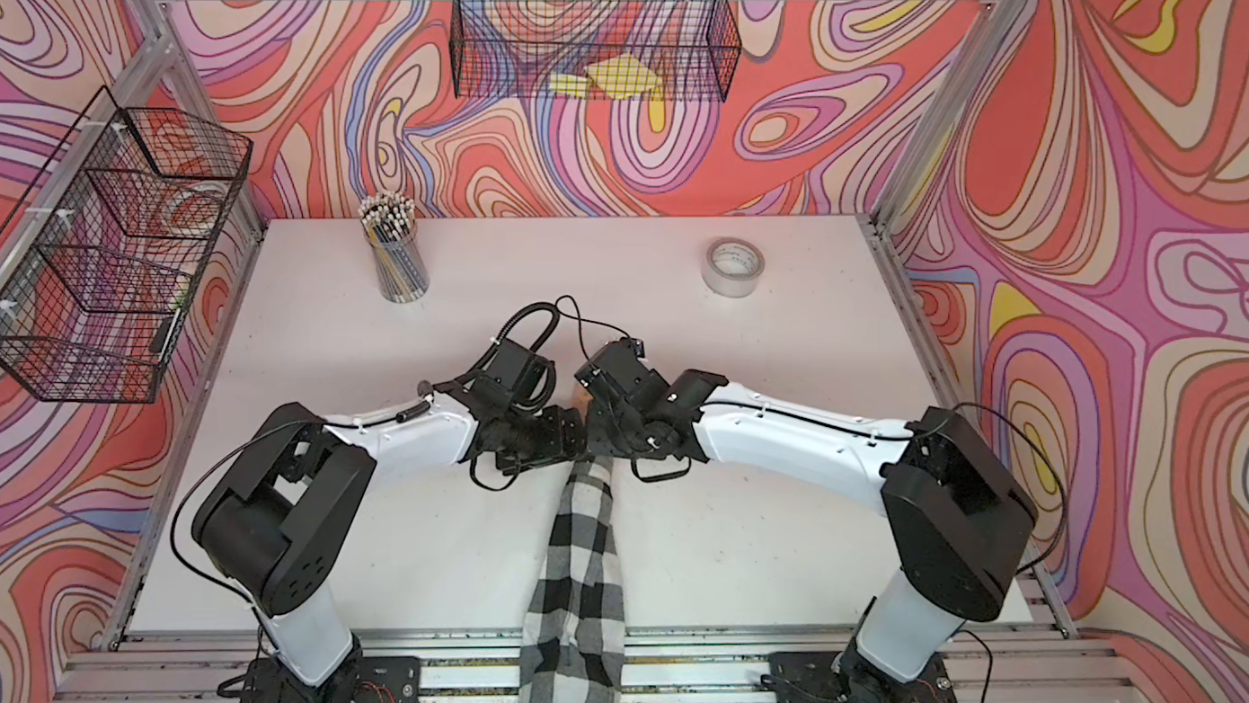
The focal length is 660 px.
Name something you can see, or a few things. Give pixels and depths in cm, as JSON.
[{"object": "yellow sticky notes", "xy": [622, 75], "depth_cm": 92.6}]
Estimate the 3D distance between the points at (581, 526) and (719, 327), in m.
0.44
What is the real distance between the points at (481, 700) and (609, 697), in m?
0.15
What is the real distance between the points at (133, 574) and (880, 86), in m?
1.32
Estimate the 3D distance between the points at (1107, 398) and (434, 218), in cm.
103.3
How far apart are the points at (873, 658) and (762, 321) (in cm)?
56.3
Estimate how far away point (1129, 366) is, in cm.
74.2
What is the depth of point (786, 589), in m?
0.84
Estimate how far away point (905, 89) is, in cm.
107.6
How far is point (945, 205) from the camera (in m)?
1.10
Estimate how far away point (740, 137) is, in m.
1.15
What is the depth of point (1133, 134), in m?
0.74
